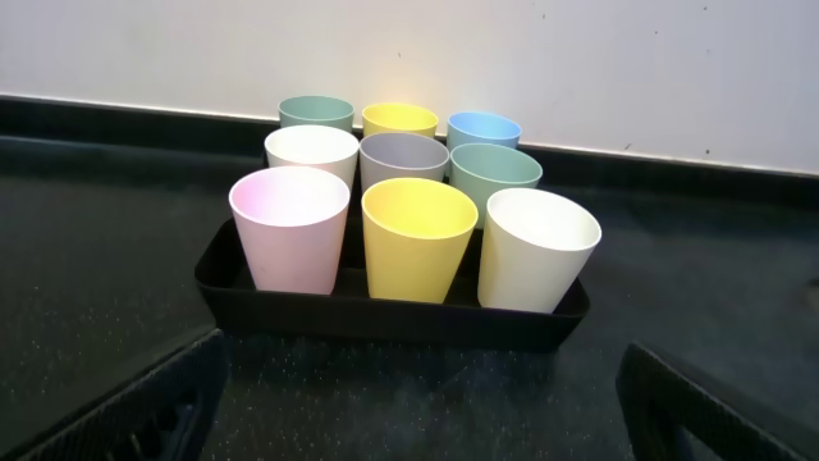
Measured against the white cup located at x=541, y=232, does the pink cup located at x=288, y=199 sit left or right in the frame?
left
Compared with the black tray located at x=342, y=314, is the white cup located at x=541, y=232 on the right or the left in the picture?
right
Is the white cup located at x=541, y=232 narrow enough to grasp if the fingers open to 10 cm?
Yes.
